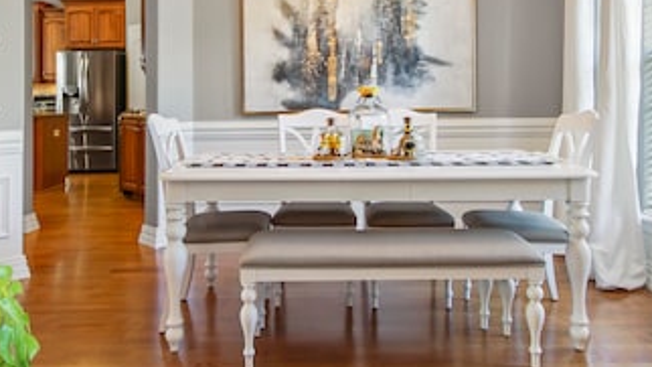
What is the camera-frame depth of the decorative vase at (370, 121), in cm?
348.1
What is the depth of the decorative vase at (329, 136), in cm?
346.6
